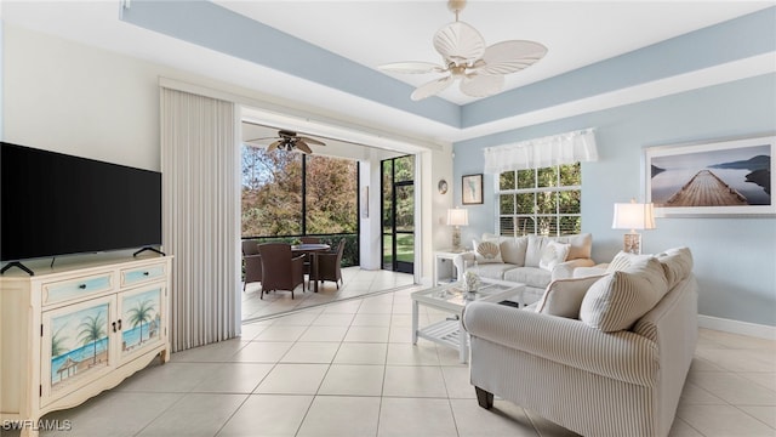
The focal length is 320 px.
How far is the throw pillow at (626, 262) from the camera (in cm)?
245.7
